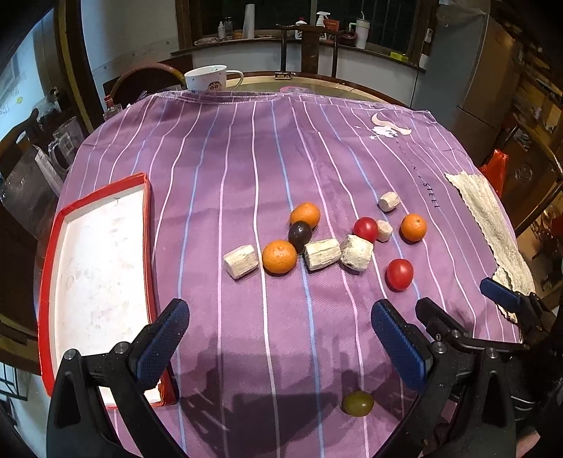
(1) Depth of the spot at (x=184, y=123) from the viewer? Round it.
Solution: About 15 inches.
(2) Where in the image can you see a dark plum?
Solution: (x=300, y=235)
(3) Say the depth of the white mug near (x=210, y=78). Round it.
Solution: Maybe 14 inches.
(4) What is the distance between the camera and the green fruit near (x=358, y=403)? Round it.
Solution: The camera is 5 inches from the green fruit near (x=358, y=403).
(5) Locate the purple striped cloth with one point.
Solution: (x=246, y=169)
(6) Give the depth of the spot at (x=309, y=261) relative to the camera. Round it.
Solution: The depth is 8 inches.
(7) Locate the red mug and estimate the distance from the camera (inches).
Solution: The camera can't see the red mug from here.
